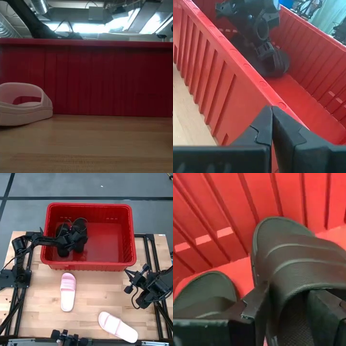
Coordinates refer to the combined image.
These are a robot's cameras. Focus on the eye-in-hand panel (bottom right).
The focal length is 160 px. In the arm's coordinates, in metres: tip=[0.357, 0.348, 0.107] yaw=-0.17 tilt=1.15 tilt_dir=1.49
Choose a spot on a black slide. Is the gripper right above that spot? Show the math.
Black slide: pixel (315, 269)
Spot straight below the gripper: (282, 288)
Error right in the image: about 0.023 m
Error up in the image: about 0.003 m
Image right, in the arm's axes = (cos(yaw), sin(yaw)) = (cos(-0.17), sin(-0.17)) = (0.986, -0.169)
Image up, in the arm's axes = (-sin(yaw), cos(yaw)) = (0.169, 0.986)
Move = error right * image right + error up * image up = 0.023 * (0.986, -0.169) + 0.003 * (0.169, 0.986) = (0.023, -0.001) m
Target = tip + move = (0.357, 0.348) + (0.023, -0.001) = (0.380, 0.347) m
Distance to move = sqrt(0.023^2 + (-0.001)^2) = 0.023 m
Lined up (within 0.02 m)? 0.023 >= 0.02, so no
